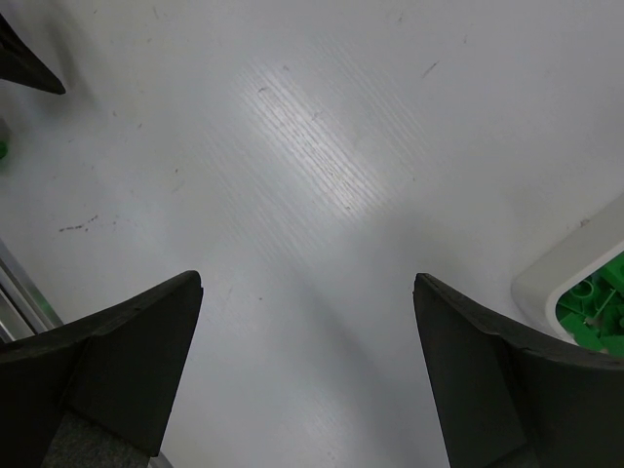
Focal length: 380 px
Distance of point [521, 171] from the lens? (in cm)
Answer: Looks like 28.6 centimetres.
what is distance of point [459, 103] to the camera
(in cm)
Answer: About 29.1 centimetres.
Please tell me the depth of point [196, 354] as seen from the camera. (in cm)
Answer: It's 32.5 centimetres away.
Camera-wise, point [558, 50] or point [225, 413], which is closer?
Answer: That's point [558, 50].
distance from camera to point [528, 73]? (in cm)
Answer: I'd say 28.4 centimetres.
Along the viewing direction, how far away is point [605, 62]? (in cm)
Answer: The camera is 27.6 centimetres from point [605, 62].
